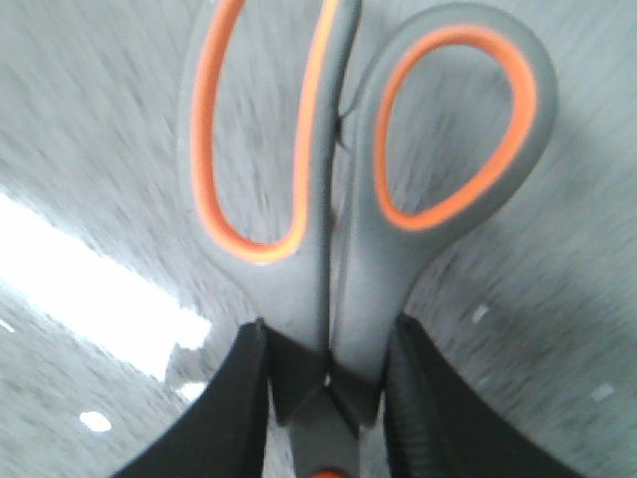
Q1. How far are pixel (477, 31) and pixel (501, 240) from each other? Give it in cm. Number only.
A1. 11.3

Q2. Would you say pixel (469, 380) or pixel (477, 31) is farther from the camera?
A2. pixel (469, 380)

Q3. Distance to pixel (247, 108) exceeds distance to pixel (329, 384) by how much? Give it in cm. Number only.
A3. 8.0

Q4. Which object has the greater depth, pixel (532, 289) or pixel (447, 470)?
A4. pixel (532, 289)

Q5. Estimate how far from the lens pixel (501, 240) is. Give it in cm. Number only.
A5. 19.1

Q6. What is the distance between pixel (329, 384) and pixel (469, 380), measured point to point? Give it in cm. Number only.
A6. 9.5

